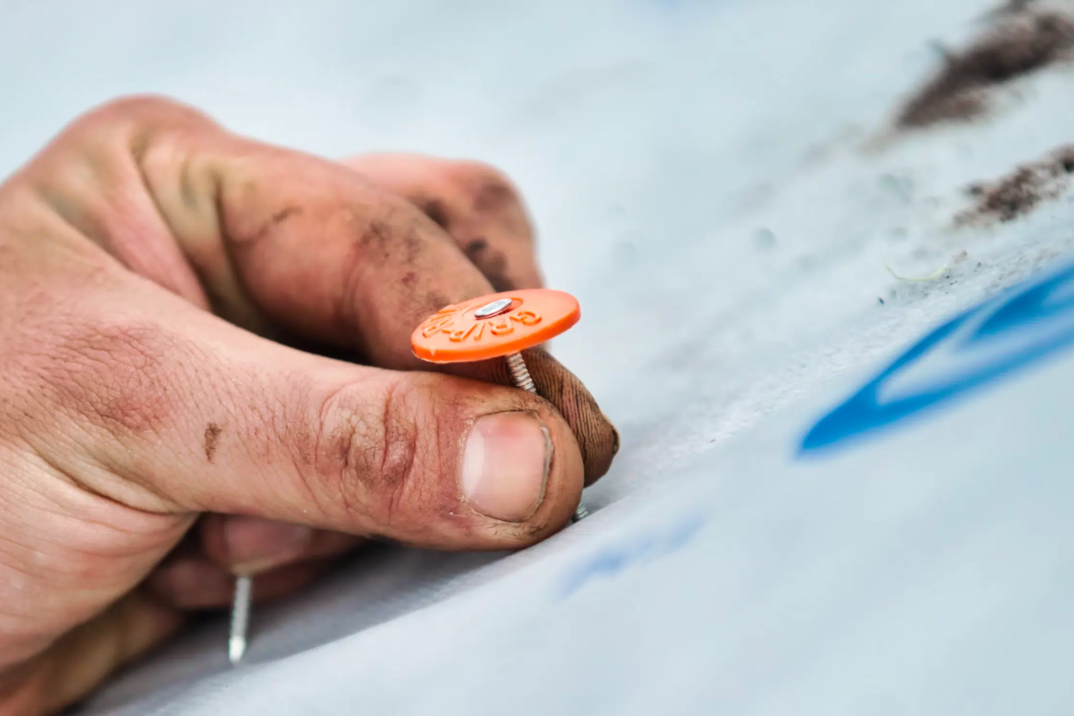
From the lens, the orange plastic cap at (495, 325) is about 20.8 centimeters away.
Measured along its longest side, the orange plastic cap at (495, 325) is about 2.5 centimeters.
